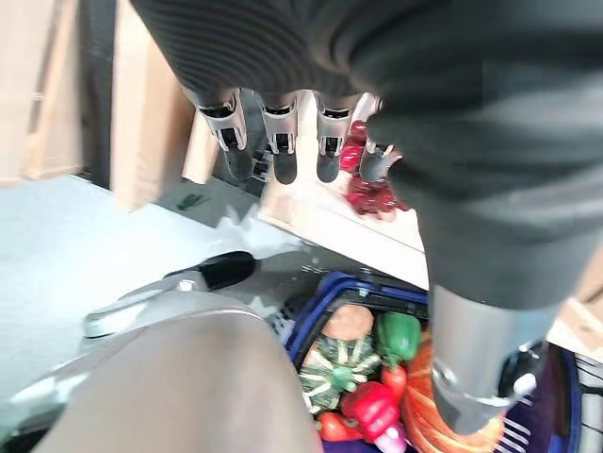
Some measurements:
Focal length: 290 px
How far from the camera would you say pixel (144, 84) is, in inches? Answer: Maybe 7.4 in.
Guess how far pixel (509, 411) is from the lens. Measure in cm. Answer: That's 51.2 cm.
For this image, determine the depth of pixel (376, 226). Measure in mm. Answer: 320 mm or so.
